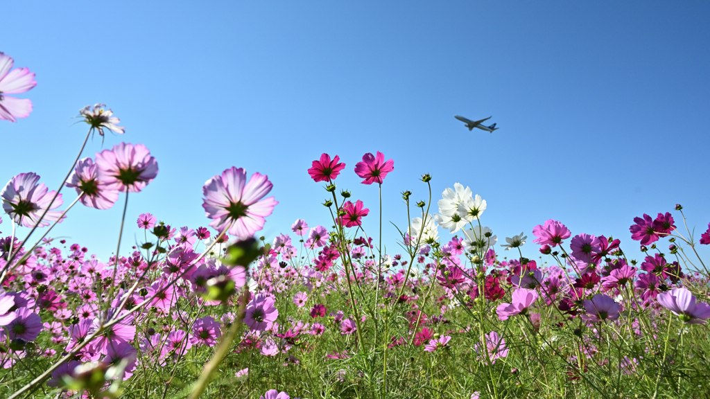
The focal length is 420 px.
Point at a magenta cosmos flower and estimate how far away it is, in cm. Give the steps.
Location: (238, 201)
Edges: (202, 192), (272, 210)
Span in the image = √((272 − 202)² + (210 − 192)²) = 72 px
Real span ≈ 7.2 cm
Depth = focal length × real span ÷ span in the image = 420 × 7.2 ÷ 72 = 42.0 cm
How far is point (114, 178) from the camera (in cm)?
41.7
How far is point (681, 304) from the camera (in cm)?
47.5
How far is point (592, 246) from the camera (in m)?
0.526
